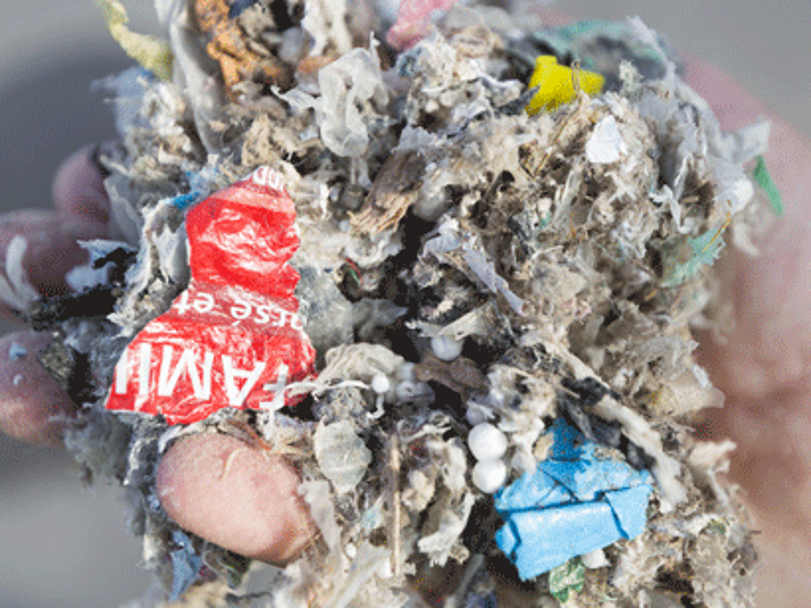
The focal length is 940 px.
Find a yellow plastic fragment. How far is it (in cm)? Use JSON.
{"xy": [121, 32], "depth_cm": 17.5}
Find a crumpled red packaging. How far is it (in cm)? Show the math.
Position in the image: (224, 313)
Edge pixels: (177, 422), (281, 179)
Size in the image = sqrt((281 - 177)^2 + (422 - 179)^2) = 264 px
Physical size ≈ 4.3 cm
Depth = focal length * physical size / size in the image = 940 * 4.3 / 264 = 15.3 cm
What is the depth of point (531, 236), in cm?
15.3
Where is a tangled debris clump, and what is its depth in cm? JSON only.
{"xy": [422, 309], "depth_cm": 15.8}
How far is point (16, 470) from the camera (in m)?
0.245
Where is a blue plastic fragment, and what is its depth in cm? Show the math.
Position in the image: (570, 504)
Edge pixels: (499, 547), (631, 468)
Size in the image = sqrt((631 - 499)^2 + (547 - 468)^2) = 154 px
Physical size ≈ 2.4 cm
Depth = focal length * physical size / size in the image = 940 * 2.4 / 154 = 14.6 cm
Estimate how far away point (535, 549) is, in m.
0.147
